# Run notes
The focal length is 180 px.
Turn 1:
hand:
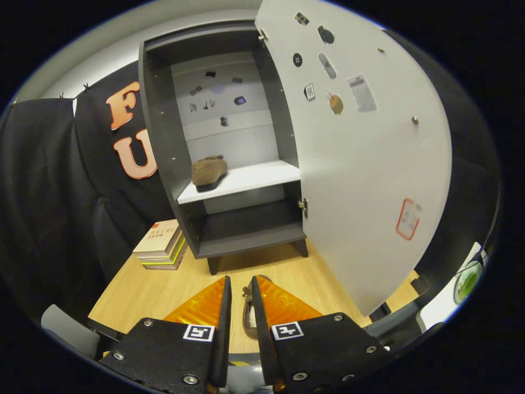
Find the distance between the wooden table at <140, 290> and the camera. approximately 43.8 centimetres
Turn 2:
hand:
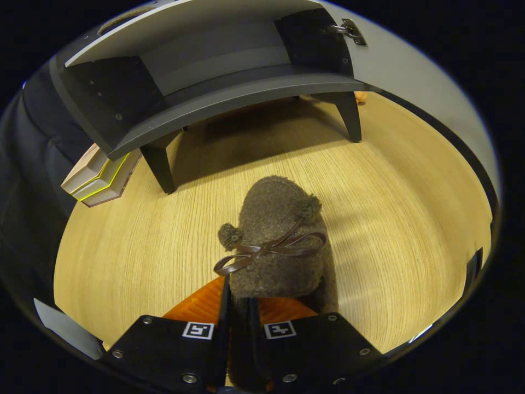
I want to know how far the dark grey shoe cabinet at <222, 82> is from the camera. approximately 24.4 centimetres
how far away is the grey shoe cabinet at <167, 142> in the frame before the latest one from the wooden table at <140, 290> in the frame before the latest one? approximately 58.0 centimetres
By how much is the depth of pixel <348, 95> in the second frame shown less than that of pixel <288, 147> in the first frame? 36.4 centimetres
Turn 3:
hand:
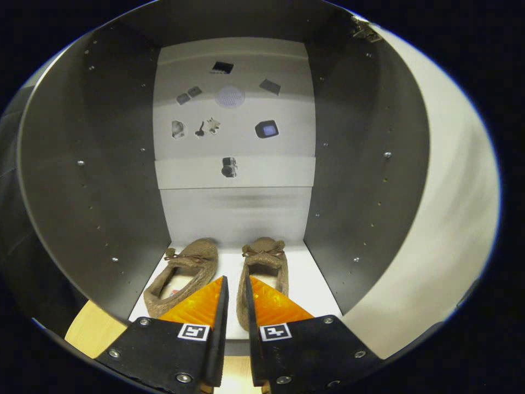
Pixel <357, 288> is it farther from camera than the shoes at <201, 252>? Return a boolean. false
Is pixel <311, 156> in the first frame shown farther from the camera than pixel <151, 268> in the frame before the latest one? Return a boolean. true
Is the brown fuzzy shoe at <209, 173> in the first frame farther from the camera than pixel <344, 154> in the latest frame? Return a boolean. true
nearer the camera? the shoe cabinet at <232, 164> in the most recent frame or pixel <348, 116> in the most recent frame pixel <348, 116> in the most recent frame
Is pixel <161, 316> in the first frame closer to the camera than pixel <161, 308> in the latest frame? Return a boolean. false
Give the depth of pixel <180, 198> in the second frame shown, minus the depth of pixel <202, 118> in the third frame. -6.3 centimetres
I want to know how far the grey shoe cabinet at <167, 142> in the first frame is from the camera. approximately 41.3 centimetres
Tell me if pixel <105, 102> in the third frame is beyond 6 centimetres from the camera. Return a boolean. true
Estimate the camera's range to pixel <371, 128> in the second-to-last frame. approximately 28.1 centimetres
